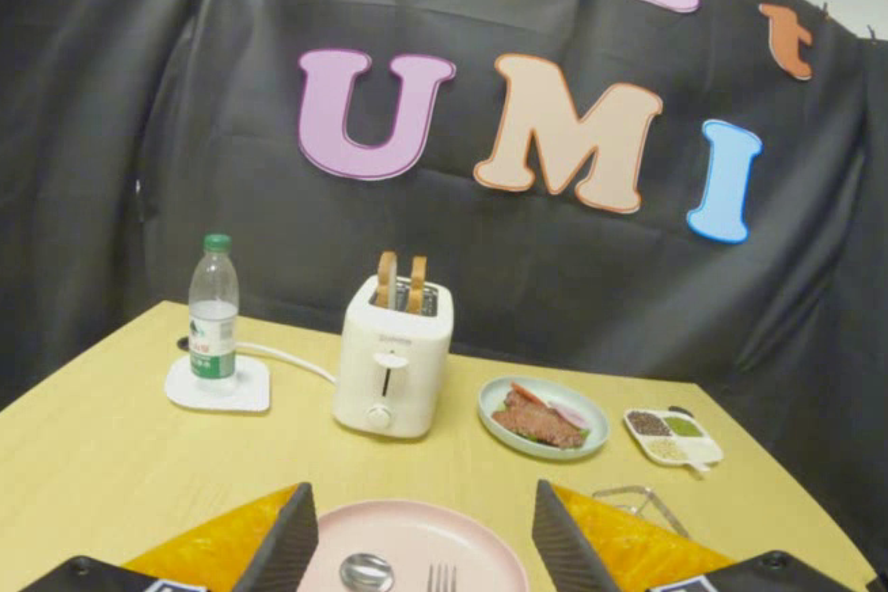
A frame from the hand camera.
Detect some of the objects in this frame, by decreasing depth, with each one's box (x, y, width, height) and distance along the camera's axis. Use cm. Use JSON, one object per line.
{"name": "colorful letter cutout", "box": [687, 119, 76, 124], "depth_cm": 81.9}
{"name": "colorful letter cutout", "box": [474, 54, 189, 159], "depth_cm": 76.1}
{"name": "colorful letter cutout", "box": [297, 49, 158, 132], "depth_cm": 73.0}
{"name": "light green plate", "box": [478, 376, 132, 86], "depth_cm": 63.6}
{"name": "cooked meat", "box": [492, 387, 95, 62], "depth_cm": 57.1}
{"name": "white coaster", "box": [164, 356, 106, 57], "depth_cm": 52.3}
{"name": "white toaster", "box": [333, 276, 121, 163], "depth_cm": 47.2}
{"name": "plastic water bottle", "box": [187, 234, 52, 161], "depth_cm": 45.6}

